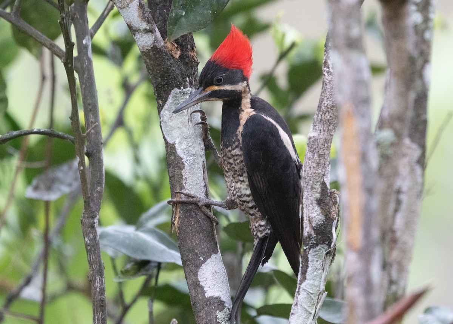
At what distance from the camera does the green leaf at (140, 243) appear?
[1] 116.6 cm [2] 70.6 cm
[2] 70.6 cm
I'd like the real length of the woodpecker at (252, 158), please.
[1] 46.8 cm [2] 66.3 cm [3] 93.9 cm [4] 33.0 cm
[4] 33.0 cm
